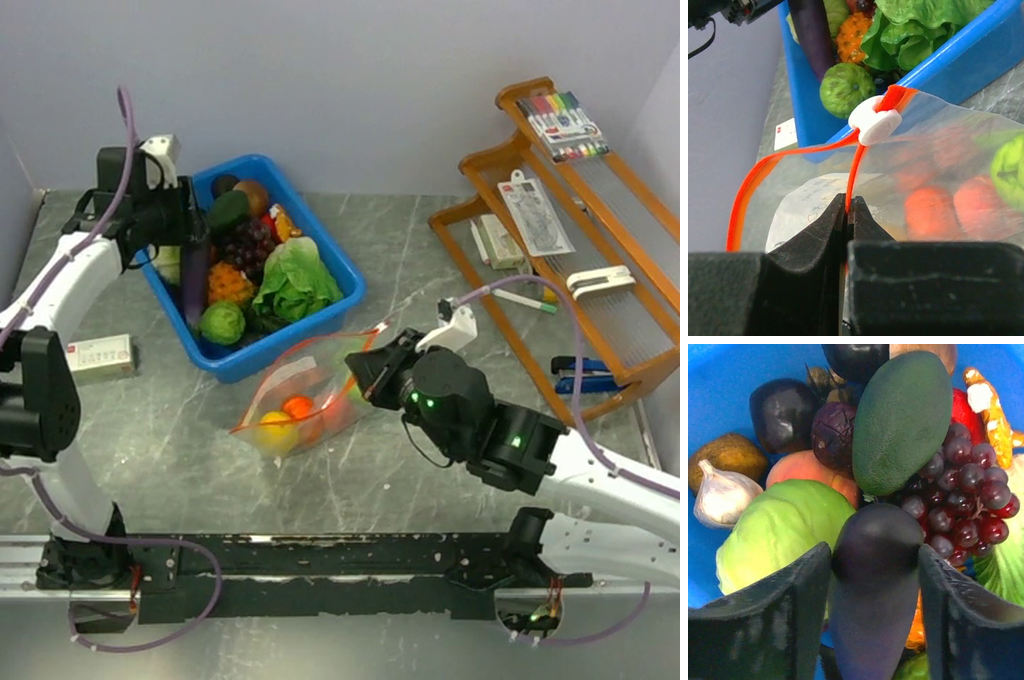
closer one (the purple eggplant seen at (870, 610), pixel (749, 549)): The purple eggplant seen at (870, 610).
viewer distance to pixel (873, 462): 17.7 cm.
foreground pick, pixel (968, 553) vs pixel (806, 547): Pixel (806, 547).
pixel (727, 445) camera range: 25.8 cm.
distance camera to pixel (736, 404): 24.4 cm.
